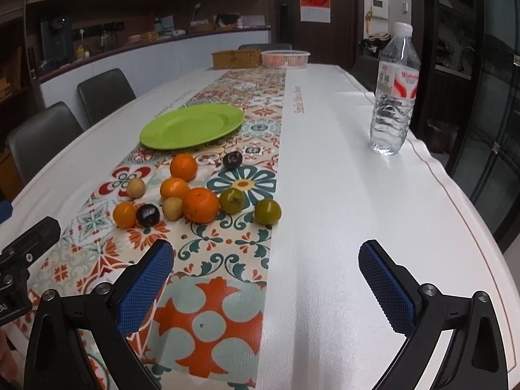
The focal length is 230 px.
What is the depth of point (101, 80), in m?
0.940
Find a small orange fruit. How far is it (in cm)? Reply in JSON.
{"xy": [200, 206], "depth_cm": 22.4}
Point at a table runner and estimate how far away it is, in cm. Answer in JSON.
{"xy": [199, 337], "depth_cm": 13.7}
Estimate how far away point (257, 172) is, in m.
0.318
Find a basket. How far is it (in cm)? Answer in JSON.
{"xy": [274, 59], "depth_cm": 104.0}
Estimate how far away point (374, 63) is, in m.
0.730
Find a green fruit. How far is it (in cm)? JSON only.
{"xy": [267, 211], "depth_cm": 22.8}
